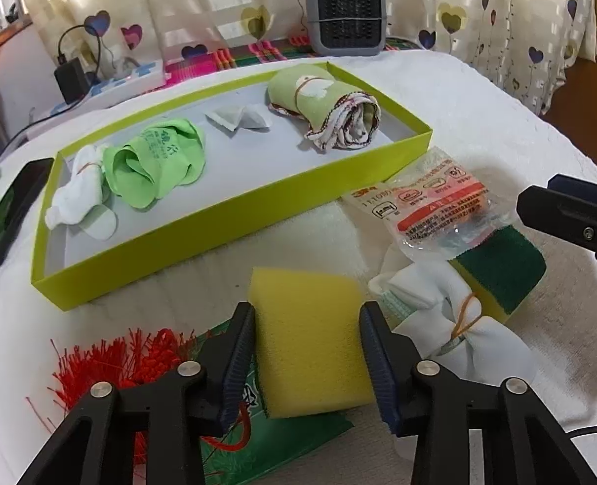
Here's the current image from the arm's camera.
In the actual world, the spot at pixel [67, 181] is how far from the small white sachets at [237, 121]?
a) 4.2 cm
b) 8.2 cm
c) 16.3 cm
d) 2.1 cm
c
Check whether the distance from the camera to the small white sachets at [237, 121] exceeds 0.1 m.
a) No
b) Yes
b
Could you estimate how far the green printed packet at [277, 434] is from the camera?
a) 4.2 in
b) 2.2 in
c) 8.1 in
a
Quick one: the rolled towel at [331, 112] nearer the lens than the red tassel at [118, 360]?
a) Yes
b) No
b
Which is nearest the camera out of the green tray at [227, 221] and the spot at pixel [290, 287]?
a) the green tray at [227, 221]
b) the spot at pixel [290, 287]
b
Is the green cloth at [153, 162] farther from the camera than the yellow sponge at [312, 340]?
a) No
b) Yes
b
